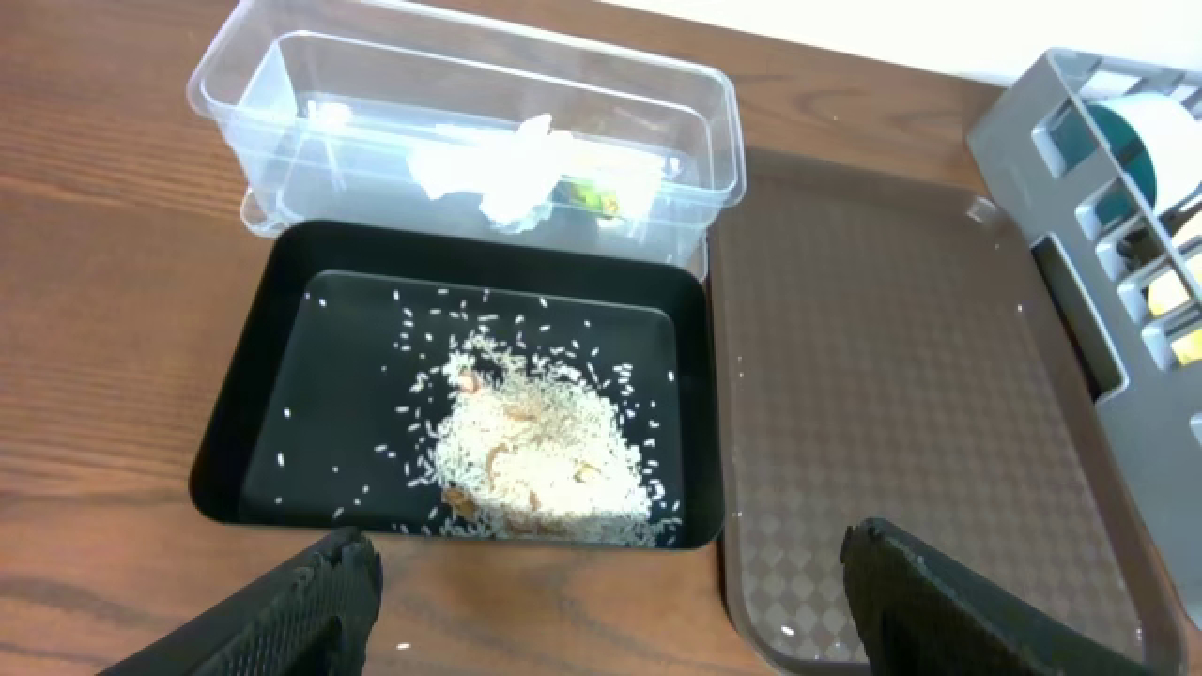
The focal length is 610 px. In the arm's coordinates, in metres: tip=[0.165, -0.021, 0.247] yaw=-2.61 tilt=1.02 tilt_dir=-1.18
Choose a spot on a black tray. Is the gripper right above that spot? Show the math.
Black tray: pixel (320, 378)
Where the gripper would land: (492, 660)
Offset right in the image ≈ -0.119 m
Offset up in the image ≈ 0.149 m
Image right, in the arm's axes = (cos(yaw), sin(yaw)) = (cos(-2.61), sin(-2.61)) = (-0.862, -0.507)
Image up, in the arm's axes = (-sin(yaw), cos(yaw)) = (0.507, -0.862)
Move = offset right × image right + offset up × image up = -0.119 × (-0.862, -0.507) + 0.149 × (0.507, -0.862) = (0.178, -0.068) m
Goal = tip + move = (0.165, -0.021) + (0.178, -0.068) = (0.343, -0.089) m
Length of the move = √(0.178² + (-0.068)²) = 0.191 m
Lined up (within 0.02 m)? 0.191 ≥ 0.02, so no
